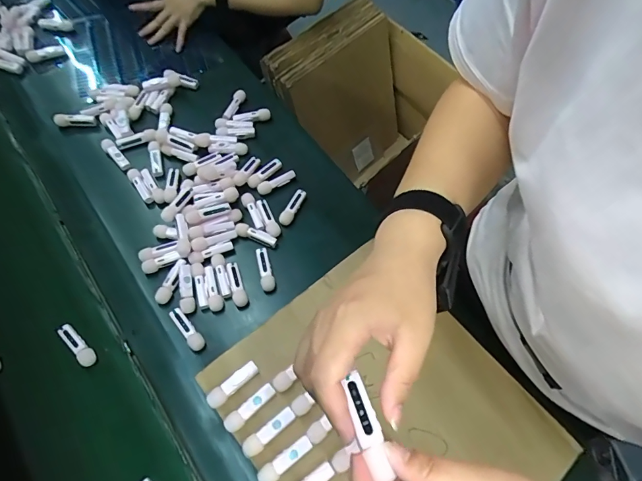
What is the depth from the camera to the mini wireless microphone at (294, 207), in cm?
64.3
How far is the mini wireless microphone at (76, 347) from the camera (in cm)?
54.7
